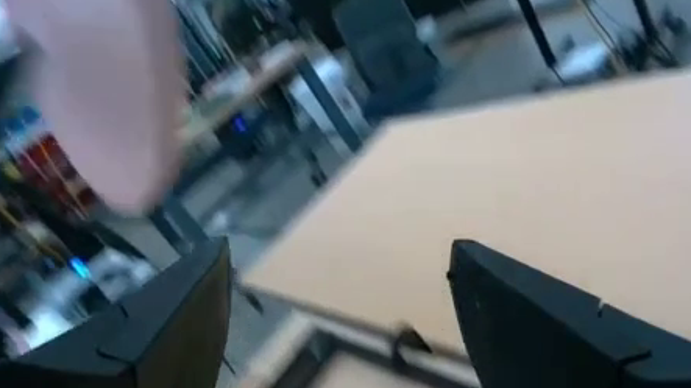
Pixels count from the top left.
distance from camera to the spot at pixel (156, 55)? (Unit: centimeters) 20.1
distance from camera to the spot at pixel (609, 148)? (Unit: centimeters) 94.7
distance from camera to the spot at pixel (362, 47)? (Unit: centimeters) 336.0
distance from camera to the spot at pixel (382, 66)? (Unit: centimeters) 334.7
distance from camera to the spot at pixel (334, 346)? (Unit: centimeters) 84.6
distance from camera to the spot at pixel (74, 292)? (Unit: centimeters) 112.1
